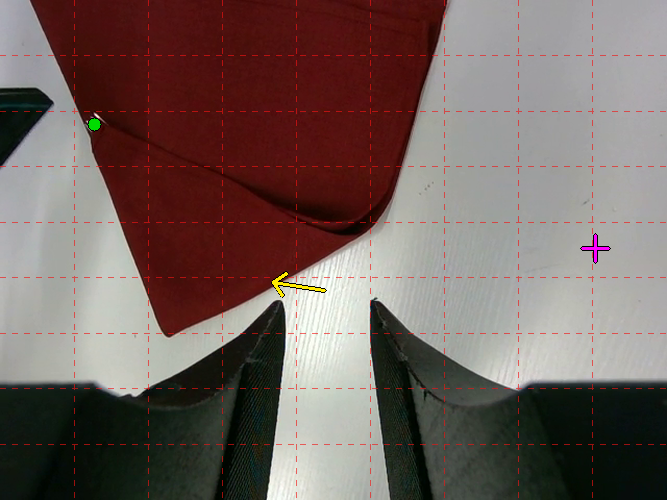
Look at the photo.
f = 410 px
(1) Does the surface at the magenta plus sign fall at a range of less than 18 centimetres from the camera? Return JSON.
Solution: {"answer": false}
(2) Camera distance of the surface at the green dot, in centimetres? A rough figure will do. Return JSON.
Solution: {"answer_cm": 42}
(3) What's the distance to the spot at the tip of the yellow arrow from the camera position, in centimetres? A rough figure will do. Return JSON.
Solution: {"answer_cm": 36}
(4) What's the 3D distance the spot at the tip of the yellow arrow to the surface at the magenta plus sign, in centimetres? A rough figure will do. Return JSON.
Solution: {"answer_cm": 25}
